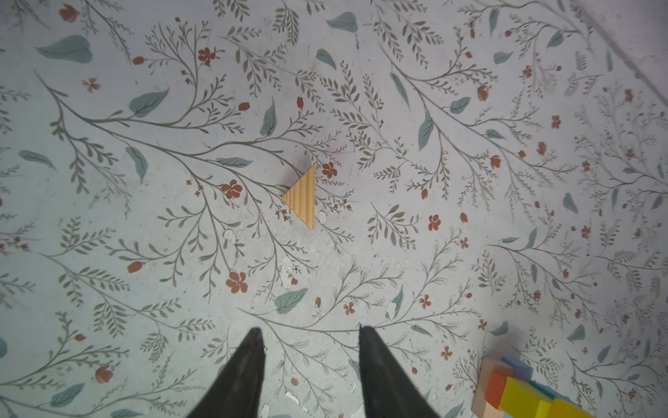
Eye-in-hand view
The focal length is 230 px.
In the comparison between the spot at (440, 60) and the spot at (200, 30), the closer to the camera is the spot at (200, 30).
In the comparison between the tan wedge seen at (301, 195) and the spot at (499, 309), the closer to the camera is the tan wedge seen at (301, 195).
In the comparison between the spot at (358, 362) and the spot at (192, 148), the closer to the camera is the spot at (192, 148).
In the comparison between the spot at (210, 134) and the spot at (442, 192), the closer to the camera is the spot at (210, 134).
The tan wedge seen at (301, 195) and the spot at (200, 30) sit about 15.4 cm from each other.
